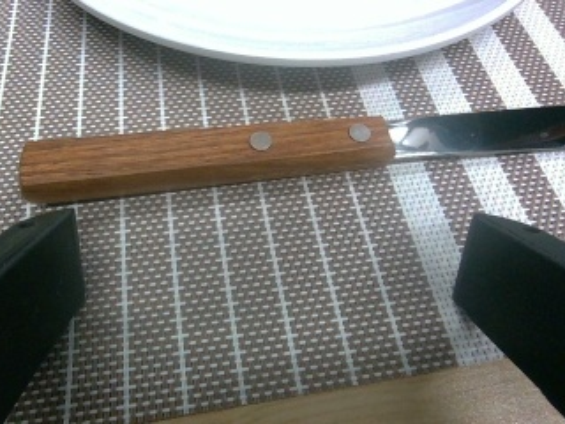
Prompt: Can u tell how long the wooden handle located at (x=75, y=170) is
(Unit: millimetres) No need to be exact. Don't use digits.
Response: ninety-six millimetres

